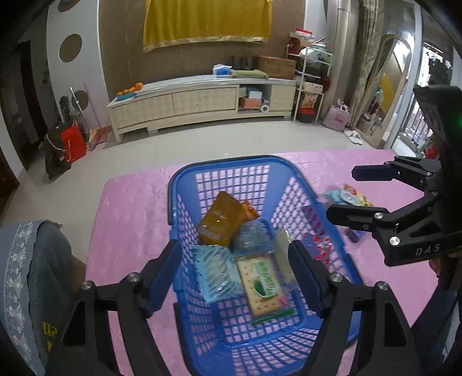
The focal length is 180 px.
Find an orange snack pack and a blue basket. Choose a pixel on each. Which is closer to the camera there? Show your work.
Orange snack pack: pixel (217, 227), depth: about 26.5 cm
Blue basket: pixel (220, 342), depth: about 18.4 cm
Depths: 18.4 < 26.5
Closer to the camera: blue basket
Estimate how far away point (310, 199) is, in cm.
21.1
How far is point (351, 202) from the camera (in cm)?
31.6
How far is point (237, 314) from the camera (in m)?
0.217
